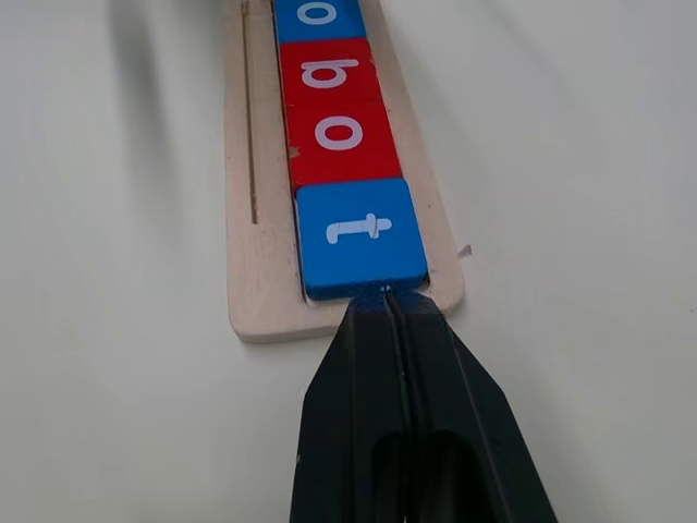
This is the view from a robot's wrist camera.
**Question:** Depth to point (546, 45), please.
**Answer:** 16.7 centimetres.

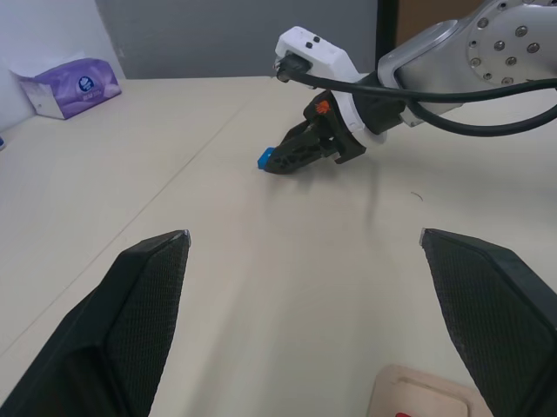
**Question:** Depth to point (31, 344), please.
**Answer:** 22.8 centimetres.

